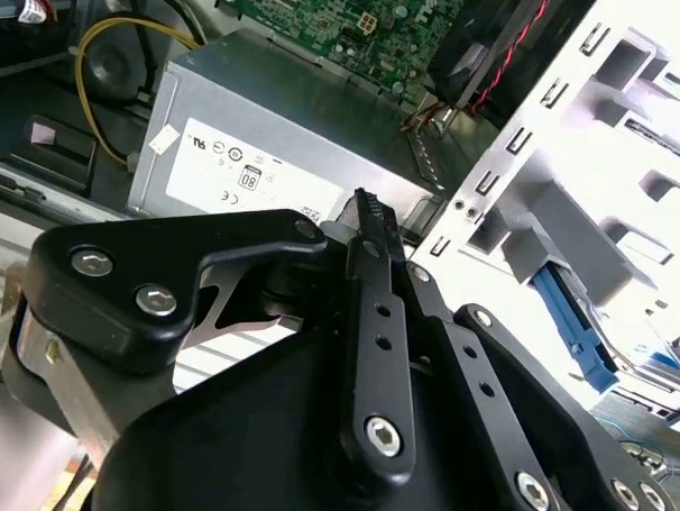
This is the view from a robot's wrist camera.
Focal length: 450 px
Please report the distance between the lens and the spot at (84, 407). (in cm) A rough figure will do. It's roughly 7 cm from the lens.
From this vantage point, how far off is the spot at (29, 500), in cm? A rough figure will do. The depth is 38 cm.
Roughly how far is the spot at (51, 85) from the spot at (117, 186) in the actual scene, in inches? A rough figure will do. They're about 6 in apart.
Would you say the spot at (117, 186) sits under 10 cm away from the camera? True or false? False.
